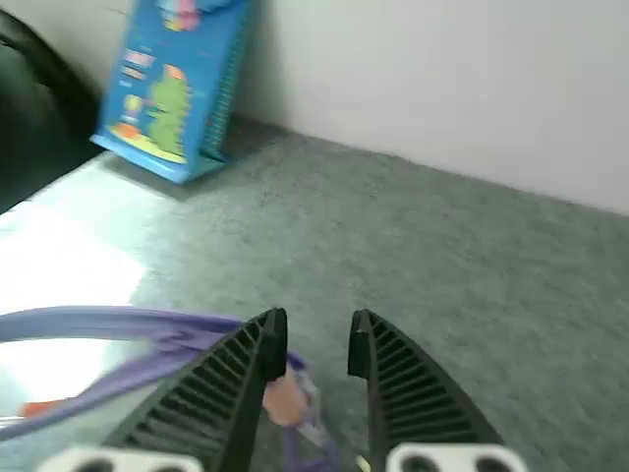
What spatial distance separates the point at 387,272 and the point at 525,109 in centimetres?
19.6

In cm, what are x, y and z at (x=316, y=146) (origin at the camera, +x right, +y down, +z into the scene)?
(-0.9, -11.6, 56.4)

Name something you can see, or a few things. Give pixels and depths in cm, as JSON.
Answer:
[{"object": "blue printed box", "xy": [172, 88], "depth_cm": 53.9}]

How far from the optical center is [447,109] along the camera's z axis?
454mm

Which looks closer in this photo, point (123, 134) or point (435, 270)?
point (435, 270)

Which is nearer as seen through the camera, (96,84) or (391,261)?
(391,261)

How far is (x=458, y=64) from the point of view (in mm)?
419

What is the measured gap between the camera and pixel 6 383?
0.37 m

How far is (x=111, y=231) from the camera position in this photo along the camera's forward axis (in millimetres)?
496

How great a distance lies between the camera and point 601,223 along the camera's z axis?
41.1 cm

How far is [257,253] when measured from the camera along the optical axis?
44.1 centimetres

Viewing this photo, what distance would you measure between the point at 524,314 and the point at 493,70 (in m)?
0.22

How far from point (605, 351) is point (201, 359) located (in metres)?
0.33

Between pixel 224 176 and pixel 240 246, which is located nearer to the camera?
pixel 240 246

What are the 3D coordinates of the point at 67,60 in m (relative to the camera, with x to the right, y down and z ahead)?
(-0.517, -0.355, 0.893)

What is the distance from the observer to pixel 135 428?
8.0 cm

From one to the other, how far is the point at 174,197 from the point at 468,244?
33.7cm

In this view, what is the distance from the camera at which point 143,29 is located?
0.57m
